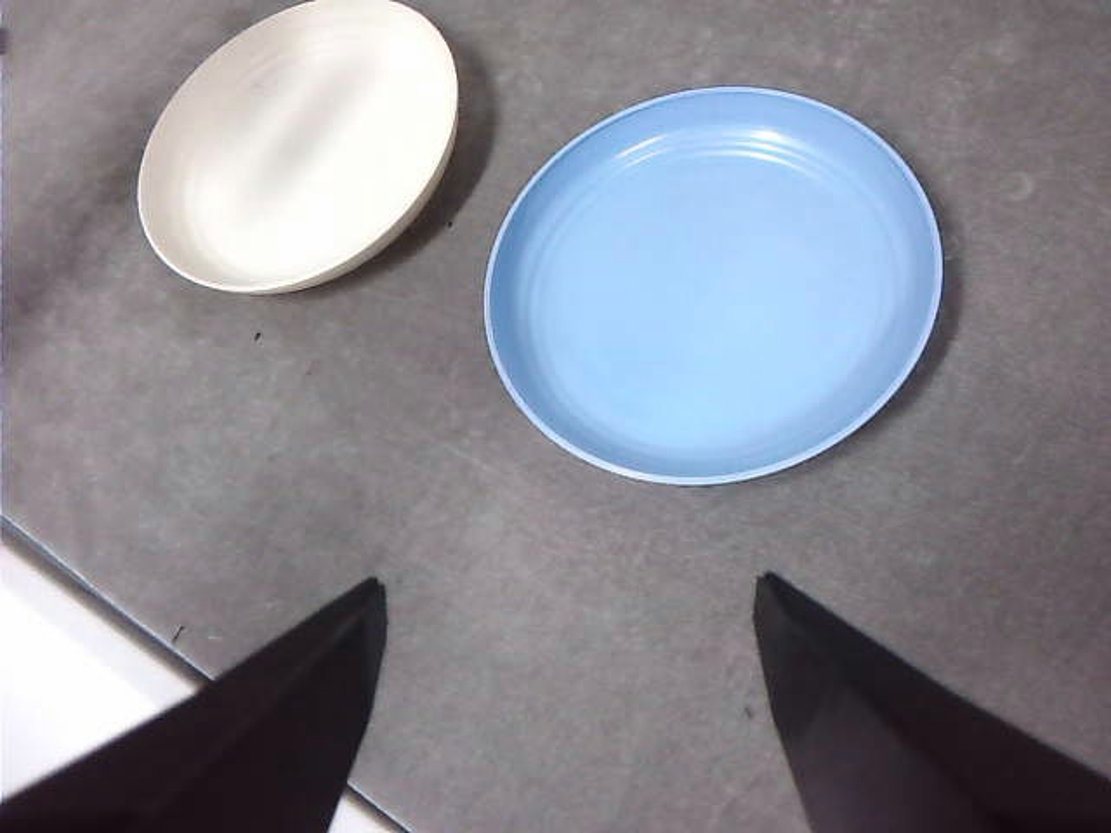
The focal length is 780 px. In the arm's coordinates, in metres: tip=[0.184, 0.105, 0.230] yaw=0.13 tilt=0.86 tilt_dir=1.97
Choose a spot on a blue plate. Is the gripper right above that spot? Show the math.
Blue plate: pixel (716, 283)
Going straight down, the gripper lands at: (726, 714)
Error right in the image ~ 0.011 m
Error up in the image ~ 0.188 m
Image right, in the arm's axes = (cos(yaw), sin(yaw)) = (cos(0.13), sin(0.13)) = (0.992, 0.130)
Image up, in the arm's axes = (-sin(yaw), cos(yaw)) = (-0.130, 0.992)
Move = error right * image right + error up * image up = 0.011 * (0.992, 0.130) + 0.188 * (-0.130, 0.992) = (-0.014, 0.188) m
New position = tip + move = (0.184, 0.105) + (-0.014, 0.188) = (0.170, 0.293) m
Length of the move = sqrt((-0.014)**2 + 0.188**2) = 0.189 m
Lined up (within 0.02 m)? 0.189 >= 0.02, so no
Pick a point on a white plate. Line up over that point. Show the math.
White plate: pixel (299, 143)
Going straight down, the gripper lands at: (726, 714)
Error right in the image ~ -0.223 m
Error up in the image ~ 0.321 m
Image right, in the arm's axes = (cos(yaw), sin(yaw)) = (cos(0.13), sin(0.13)) = (0.992, 0.130)
Image up, in the arm's axes = (-sin(yaw), cos(yaw)) = (-0.130, 0.992)
Move = error right * image right + error up * image up = -0.223 * (0.992, 0.130) + 0.321 * (-0.130, 0.992) = (-0.263, 0.289) m
New position = tip + move = (0.184, 0.105) + (-0.263, 0.289) = (-0.079, 0.394) m
Length of the move = sqrt((-0.263)**2 + 0.289**2) = 0.391 m
Already lined up (within 0.02 m)? 0.391 >= 0.02, so no
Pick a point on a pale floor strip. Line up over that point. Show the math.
Pale floor strip: pixel (70, 686)
Going straight down, the gripper lands at: (726, 714)
Error right in the image ~ -0.314 m
Error up in the image ~ 0.016 m
Image right, in the arm's axes = (cos(yaw), sin(yaw)) = (cos(0.13), sin(0.13)) = (0.992, 0.130)
Image up, in the arm's axes = (-sin(yaw), cos(yaw)) = (-0.130, 0.992)
Move = error right * image right + error up * image up = -0.314 * (0.992, 0.130) + 0.016 * (-0.130, 0.992) = (-0.314, -0.025) m
New position = tip + move = (0.184, 0.105) + (-0.314, -0.025) = (-0.130, 0.080) m
Length of the move = sqrt((-0.314)**2 + (-0.025)**2) = 0.315 m
Already lined up (within 0.02 m)? 0.315 >= 0.02, so no
